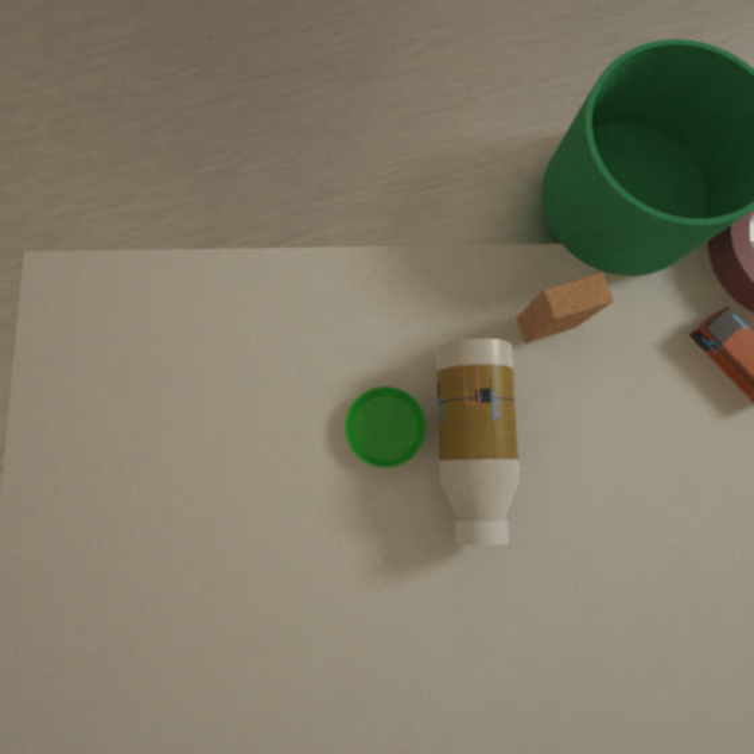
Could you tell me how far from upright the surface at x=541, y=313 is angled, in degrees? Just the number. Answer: 0
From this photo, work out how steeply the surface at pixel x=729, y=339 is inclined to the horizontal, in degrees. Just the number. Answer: 2
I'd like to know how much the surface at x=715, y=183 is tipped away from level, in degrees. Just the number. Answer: 90
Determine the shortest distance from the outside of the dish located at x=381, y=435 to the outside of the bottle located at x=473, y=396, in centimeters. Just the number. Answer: 1
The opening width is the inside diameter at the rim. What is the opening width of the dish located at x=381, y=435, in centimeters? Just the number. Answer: 5
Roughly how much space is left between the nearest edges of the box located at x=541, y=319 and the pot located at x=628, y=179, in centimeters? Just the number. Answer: 3
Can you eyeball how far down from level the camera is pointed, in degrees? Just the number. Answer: 80
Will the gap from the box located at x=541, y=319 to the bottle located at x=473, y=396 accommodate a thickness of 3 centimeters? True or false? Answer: false
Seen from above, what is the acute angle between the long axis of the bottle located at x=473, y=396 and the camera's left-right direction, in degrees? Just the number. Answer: 89
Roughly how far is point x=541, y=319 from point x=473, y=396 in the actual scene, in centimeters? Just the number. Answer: 6
